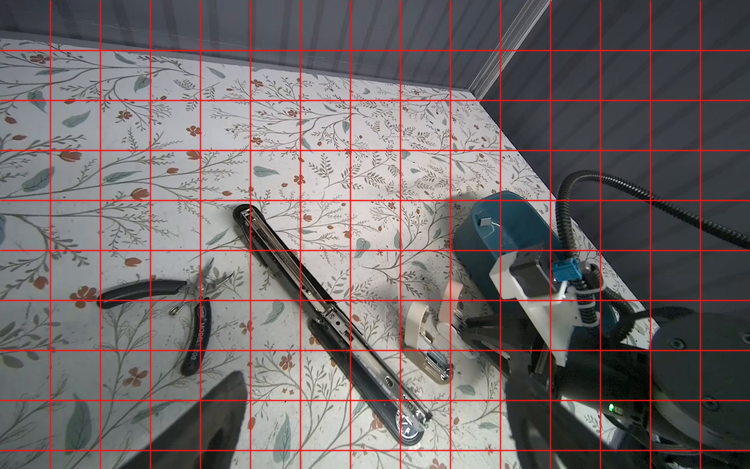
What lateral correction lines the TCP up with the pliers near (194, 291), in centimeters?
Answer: left 16.9 centimetres
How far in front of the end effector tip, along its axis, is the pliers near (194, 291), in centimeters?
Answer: 14.0 centimetres
